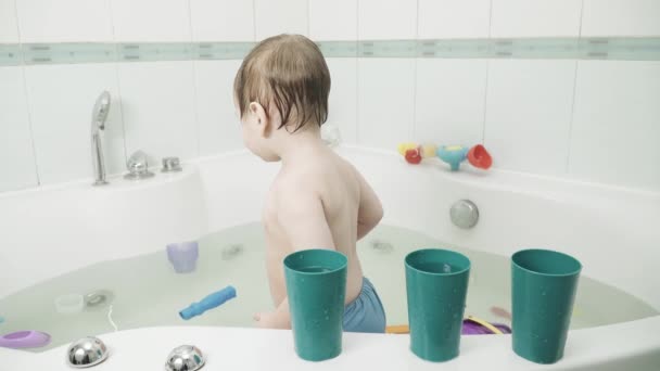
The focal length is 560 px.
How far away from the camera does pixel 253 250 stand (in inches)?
70.2

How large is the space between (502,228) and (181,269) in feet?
2.99

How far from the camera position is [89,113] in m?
1.61

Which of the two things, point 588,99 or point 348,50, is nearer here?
point 588,99

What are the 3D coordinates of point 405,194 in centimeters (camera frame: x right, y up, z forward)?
(24, -3, 177)

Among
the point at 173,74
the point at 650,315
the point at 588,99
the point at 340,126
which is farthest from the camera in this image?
the point at 340,126

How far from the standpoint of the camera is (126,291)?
4.96 feet

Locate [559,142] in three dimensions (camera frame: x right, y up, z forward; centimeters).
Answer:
(64, 12, 157)

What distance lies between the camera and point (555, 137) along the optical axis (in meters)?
1.58

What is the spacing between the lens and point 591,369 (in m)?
0.64

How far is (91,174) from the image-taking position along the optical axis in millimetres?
1659

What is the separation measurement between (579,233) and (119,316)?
1.17m

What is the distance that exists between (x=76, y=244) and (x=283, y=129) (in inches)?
33.3

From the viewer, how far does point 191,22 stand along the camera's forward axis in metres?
1.83

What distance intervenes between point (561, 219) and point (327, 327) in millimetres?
1034

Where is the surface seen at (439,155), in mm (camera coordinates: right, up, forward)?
(340, 93, 1749)

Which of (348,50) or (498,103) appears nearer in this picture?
(498,103)

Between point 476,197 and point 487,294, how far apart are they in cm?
28

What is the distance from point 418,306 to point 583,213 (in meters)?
0.98

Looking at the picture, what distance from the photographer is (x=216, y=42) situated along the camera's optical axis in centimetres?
192

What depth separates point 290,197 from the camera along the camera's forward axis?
2.93 feet

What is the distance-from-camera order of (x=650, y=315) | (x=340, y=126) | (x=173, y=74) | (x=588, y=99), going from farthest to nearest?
(x=340, y=126) > (x=173, y=74) > (x=588, y=99) > (x=650, y=315)

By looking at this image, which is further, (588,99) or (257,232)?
(257,232)
